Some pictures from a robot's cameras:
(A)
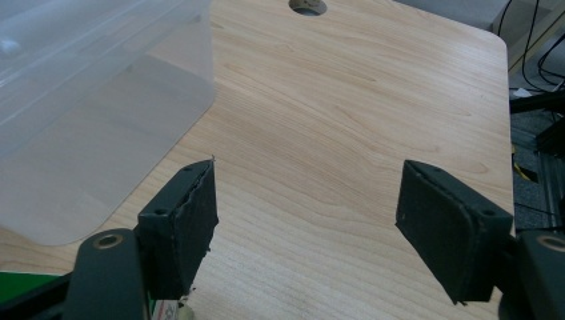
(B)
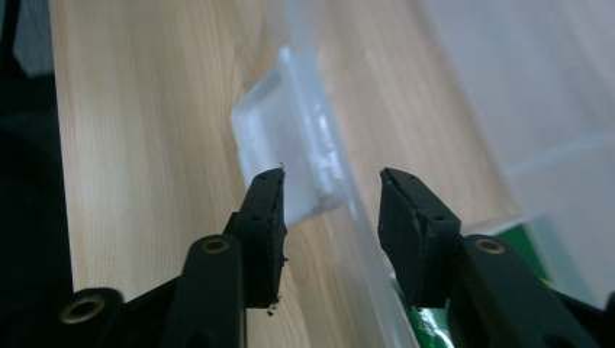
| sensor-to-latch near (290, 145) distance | 5.3in |
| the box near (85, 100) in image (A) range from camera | 5.5in |
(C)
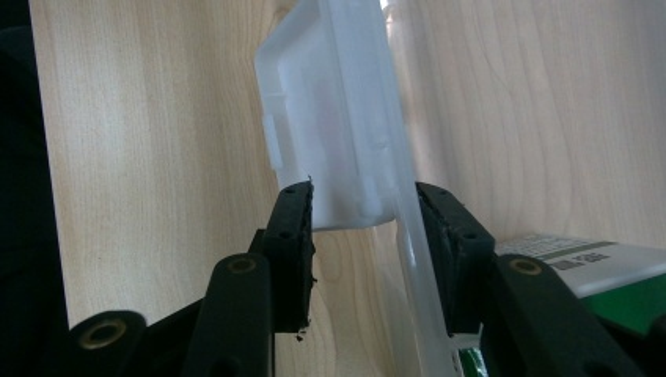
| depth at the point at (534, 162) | 7.0in |
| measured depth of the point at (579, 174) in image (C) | 7.0in |
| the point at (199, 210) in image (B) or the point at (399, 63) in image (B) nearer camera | The point at (199, 210) in image (B) |
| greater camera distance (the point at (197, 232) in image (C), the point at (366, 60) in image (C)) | The point at (197, 232) in image (C) |
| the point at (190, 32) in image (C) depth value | 6.9in |
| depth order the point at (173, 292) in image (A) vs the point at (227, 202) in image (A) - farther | The point at (227, 202) in image (A) |
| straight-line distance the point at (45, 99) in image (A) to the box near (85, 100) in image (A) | 1.0in |
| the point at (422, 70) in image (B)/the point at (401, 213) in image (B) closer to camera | The point at (401, 213) in image (B) |
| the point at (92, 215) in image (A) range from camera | 6.9in |
